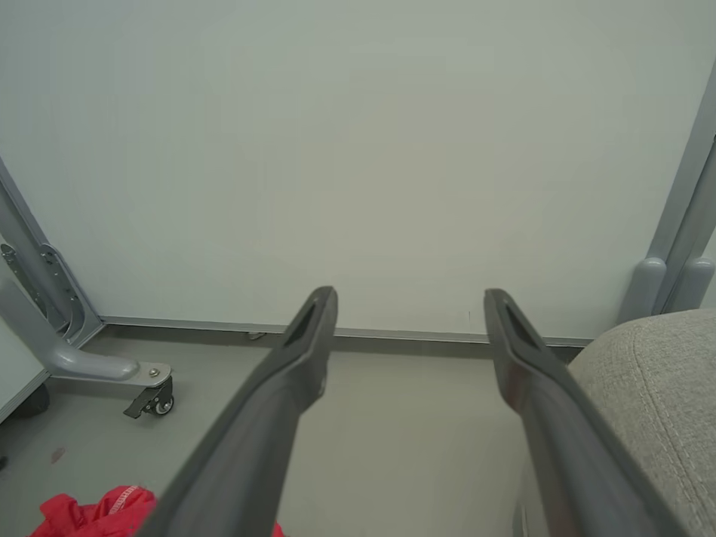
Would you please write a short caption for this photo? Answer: A gripper reaches toward a large white panel, with red fabric and a grey upholstered item nearby.
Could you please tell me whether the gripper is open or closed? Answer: It is open.
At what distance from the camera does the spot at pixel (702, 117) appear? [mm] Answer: 363
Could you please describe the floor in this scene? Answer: The floor is smooth, plain and greyish.
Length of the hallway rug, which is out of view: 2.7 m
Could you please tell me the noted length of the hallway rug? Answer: The hallway rug is noted as 2.7 m long.
